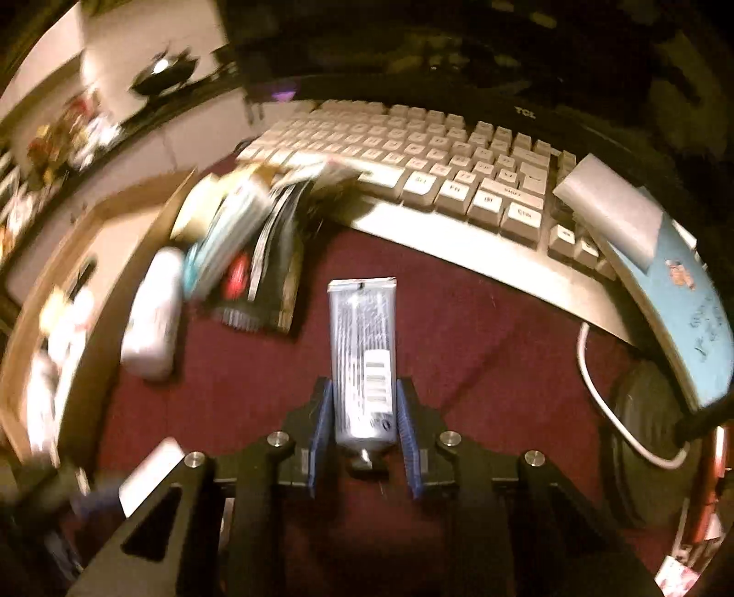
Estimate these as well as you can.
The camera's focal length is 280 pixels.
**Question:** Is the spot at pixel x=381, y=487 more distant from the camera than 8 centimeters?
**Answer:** Yes

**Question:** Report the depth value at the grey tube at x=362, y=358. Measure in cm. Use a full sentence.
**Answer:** From the lens, the grey tube at x=362, y=358 is about 11.7 centimeters away.

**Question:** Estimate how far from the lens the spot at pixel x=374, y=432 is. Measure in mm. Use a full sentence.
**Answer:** The spot at pixel x=374, y=432 appears at a camera distance of 99 millimeters.

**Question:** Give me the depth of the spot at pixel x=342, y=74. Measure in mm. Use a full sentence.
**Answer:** The spot at pixel x=342, y=74 lies at roughly 221 millimeters from the camera.

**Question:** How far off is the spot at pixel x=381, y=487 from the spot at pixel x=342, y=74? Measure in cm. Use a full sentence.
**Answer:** Between the spot at pixel x=342, y=74 and the spot at pixel x=381, y=487, the distance is 34.7 centimeters.

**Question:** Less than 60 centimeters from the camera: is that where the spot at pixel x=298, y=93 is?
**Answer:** Yes

